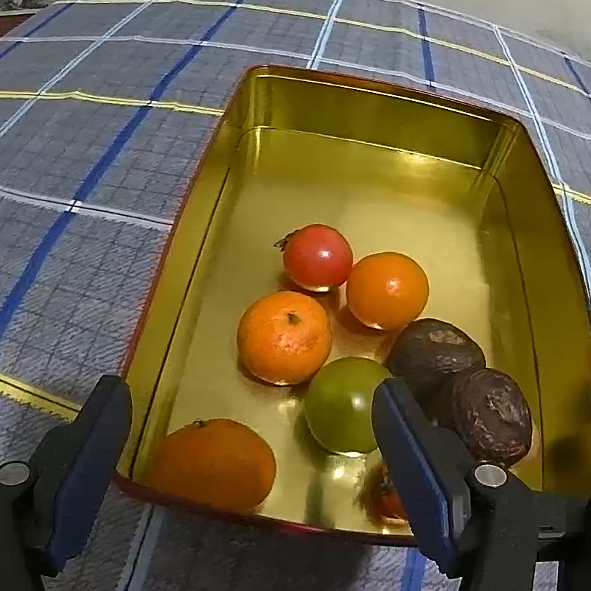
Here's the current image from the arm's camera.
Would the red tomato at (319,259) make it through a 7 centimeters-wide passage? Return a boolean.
true

